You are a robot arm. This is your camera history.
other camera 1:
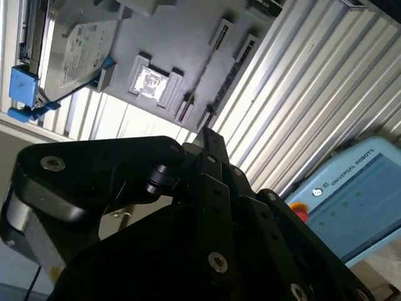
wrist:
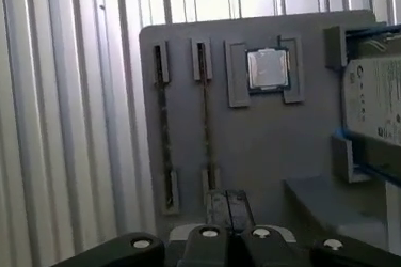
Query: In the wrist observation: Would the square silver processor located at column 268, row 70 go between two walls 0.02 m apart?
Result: Nope.
